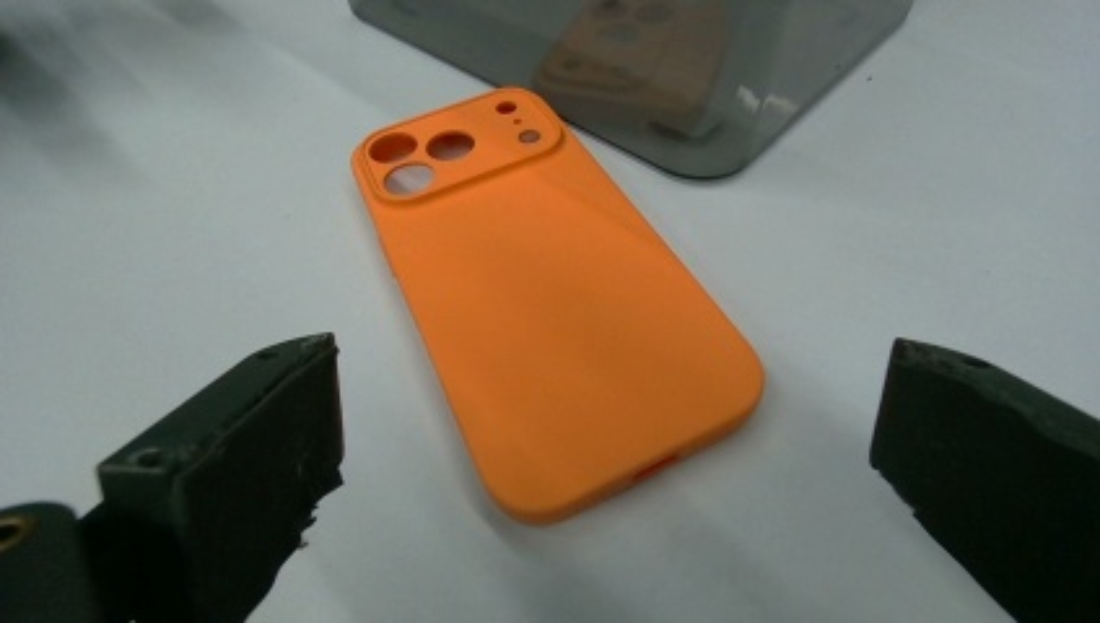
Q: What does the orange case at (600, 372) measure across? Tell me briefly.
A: Probably around 7.4cm.
